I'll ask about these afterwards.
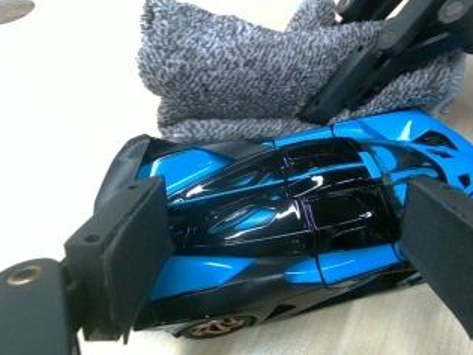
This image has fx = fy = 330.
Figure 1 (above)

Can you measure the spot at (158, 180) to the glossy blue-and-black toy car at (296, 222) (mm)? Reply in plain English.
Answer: Close to 39 millimetres.
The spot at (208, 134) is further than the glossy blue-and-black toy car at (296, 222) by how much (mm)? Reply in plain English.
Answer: By about 43 millimetres.
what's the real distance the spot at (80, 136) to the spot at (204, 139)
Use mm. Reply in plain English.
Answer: That's roughly 83 millimetres.
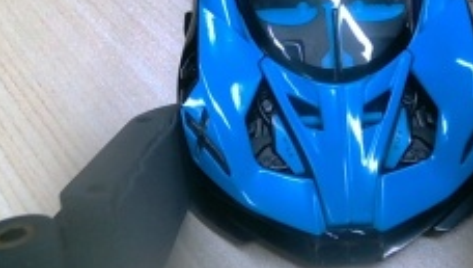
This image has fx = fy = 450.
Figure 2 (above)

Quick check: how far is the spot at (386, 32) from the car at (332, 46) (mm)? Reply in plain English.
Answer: About 11 millimetres apart.
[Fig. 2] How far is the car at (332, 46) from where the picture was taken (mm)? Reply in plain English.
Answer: 83 millimetres from the camera.
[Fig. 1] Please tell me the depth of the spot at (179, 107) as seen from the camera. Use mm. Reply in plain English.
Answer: I'd estimate 128 millimetres.
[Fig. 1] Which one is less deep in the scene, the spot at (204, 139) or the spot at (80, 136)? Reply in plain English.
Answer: The spot at (204, 139) is nearer the lens.
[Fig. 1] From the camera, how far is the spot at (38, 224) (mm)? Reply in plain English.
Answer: The depth is 143 millimetres.
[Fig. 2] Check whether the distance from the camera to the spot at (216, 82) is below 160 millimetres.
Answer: yes
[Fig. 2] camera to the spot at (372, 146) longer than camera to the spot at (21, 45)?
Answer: no
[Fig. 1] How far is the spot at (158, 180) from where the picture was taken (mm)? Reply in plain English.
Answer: Maybe 89 millimetres.
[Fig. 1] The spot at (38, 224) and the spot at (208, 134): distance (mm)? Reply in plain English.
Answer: 83 millimetres
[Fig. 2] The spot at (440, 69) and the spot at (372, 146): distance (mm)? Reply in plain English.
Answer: Around 20 millimetres, point to point.
